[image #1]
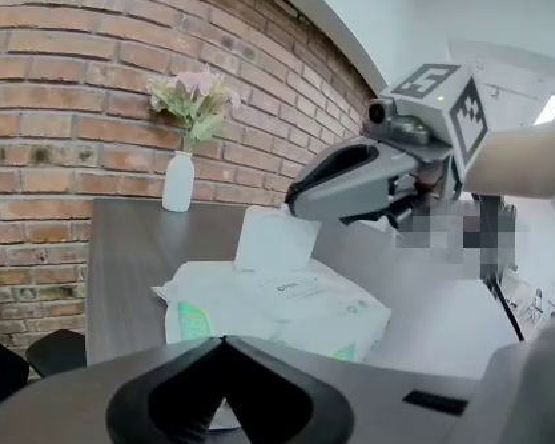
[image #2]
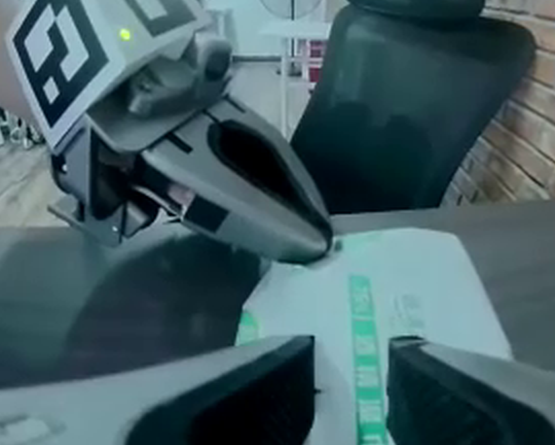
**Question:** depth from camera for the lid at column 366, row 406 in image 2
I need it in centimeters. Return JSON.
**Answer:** {"answer_cm": 11.4}

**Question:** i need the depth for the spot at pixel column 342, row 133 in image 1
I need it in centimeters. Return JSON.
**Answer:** {"answer_cm": 93.9}

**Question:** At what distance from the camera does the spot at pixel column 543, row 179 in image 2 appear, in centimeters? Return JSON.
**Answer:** {"answer_cm": 43.5}

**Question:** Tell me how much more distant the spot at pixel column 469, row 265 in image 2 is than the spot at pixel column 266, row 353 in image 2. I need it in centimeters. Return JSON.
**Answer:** {"answer_cm": 5.3}

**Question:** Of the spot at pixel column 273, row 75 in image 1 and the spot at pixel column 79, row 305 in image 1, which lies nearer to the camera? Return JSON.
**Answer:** {"answer": "spot at pixel column 79, row 305 in image 1"}

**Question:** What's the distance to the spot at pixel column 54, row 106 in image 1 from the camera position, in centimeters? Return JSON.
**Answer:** {"answer_cm": 20.6}

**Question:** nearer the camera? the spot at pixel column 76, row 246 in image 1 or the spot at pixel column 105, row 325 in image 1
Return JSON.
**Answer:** {"answer": "spot at pixel column 105, row 325 in image 1"}

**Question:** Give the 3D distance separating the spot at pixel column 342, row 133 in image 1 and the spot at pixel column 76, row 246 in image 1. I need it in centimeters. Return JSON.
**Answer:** {"answer_cm": 110.4}

